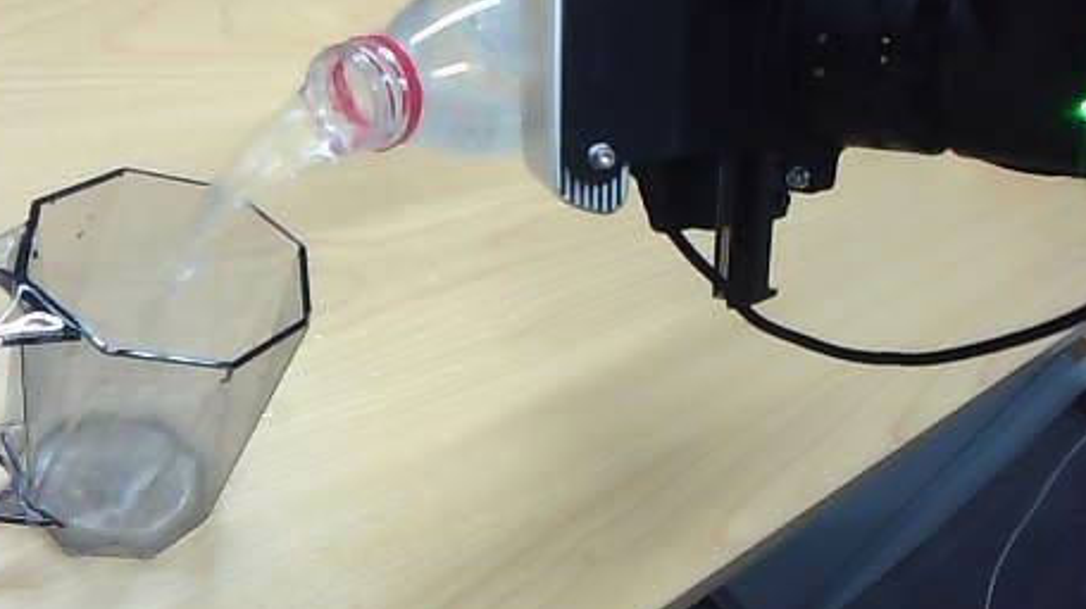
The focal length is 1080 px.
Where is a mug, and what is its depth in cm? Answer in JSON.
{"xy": [153, 317], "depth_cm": 34.2}
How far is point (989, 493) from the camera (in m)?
1.95
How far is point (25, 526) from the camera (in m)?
0.34
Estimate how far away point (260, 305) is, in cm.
32.7
